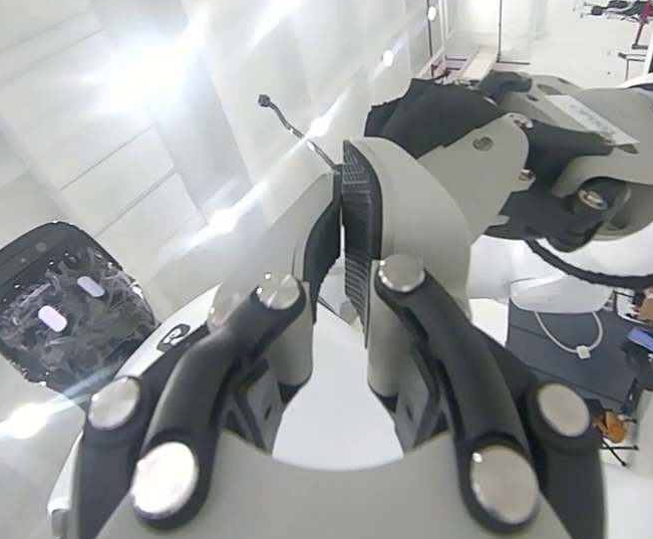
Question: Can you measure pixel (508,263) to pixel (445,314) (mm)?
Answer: About 488 mm

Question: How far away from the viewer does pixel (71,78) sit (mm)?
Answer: About 2830 mm

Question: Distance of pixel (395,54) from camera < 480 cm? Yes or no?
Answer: No

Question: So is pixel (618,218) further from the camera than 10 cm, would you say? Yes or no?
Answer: Yes

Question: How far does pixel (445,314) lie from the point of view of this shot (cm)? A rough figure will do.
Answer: About 9 cm

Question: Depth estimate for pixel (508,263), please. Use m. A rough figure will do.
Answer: About 0.54 m

